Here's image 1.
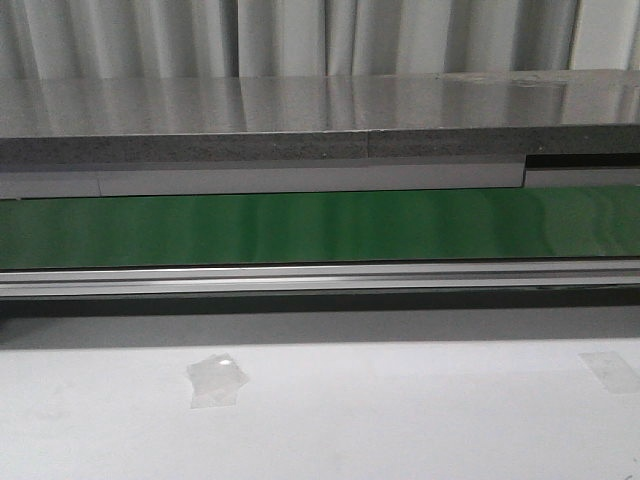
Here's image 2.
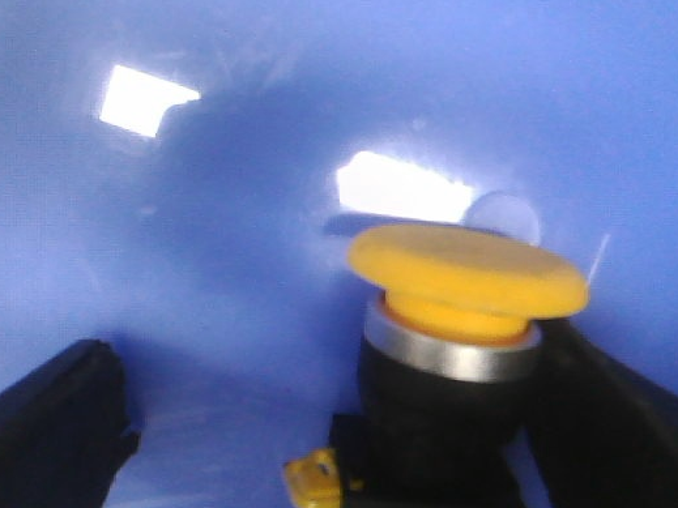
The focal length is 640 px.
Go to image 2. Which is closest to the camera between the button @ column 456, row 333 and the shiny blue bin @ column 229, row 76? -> The button.
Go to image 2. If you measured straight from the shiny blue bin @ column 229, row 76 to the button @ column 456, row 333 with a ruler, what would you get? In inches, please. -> Around 2.5 inches.
